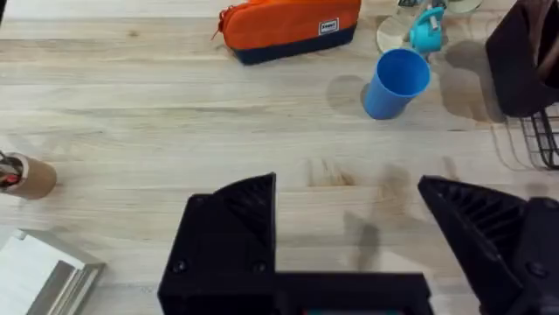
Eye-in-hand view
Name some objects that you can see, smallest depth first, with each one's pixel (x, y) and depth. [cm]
1. dark brown bag: [522, 52], 44.2 cm
2. brown pen holder: [38, 178], 47.7 cm
3. blue plastic cup: [400, 75], 49.2 cm
4. orange pencil case: [257, 31], 50.7 cm
5. black wire basket: [541, 129], 52.6 cm

